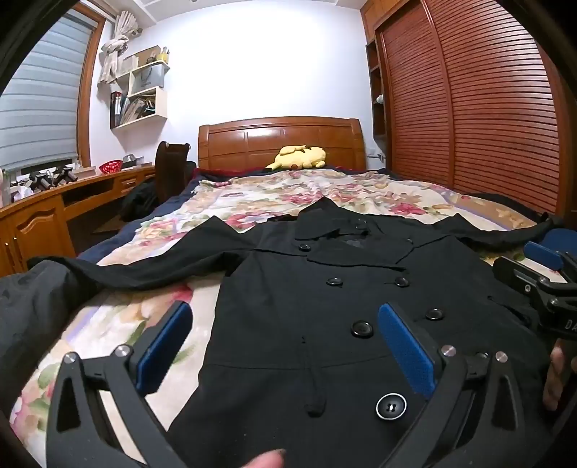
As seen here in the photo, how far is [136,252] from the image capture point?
1.498ft

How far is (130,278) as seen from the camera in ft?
0.961

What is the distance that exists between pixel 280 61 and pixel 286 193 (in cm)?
152.0

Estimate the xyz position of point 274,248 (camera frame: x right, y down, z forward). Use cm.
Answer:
(-2.2, 1.8, 39.8)

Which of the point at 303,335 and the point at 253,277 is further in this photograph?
the point at 253,277

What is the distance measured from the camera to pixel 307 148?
5.530 ft

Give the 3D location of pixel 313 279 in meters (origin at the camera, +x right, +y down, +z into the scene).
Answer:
(0.040, 0.060, 0.323)

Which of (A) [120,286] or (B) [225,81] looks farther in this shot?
(B) [225,81]

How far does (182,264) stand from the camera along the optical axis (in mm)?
322

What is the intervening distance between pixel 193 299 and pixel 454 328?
0.333m

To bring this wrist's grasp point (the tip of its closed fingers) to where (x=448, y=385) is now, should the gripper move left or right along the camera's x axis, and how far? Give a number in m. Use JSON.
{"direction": "right", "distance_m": 0.049}

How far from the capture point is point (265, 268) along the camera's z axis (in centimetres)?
33.8

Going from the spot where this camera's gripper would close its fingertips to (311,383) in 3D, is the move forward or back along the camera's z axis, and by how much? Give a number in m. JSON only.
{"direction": "forward", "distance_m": 0.023}

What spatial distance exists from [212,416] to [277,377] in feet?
0.218

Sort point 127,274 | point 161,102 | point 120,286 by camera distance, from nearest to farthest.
1. point 120,286
2. point 127,274
3. point 161,102

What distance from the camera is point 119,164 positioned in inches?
53.45

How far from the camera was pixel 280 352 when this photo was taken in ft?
0.626

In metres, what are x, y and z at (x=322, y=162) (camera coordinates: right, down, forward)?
(0.275, -0.588, 1.615)

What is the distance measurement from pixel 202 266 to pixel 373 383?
26.8 centimetres

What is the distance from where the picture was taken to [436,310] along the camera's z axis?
21.0cm

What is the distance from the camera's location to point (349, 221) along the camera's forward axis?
1.740 ft

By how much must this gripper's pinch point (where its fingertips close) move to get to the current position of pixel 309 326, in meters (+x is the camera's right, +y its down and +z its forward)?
(0.024, 0.060, 0.094)

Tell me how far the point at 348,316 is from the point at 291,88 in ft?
6.829

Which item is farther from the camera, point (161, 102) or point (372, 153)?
point (372, 153)

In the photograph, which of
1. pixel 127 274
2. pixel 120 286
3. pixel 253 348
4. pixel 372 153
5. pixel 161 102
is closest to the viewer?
pixel 253 348

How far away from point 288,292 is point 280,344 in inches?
3.75

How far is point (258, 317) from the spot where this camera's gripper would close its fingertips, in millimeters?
126
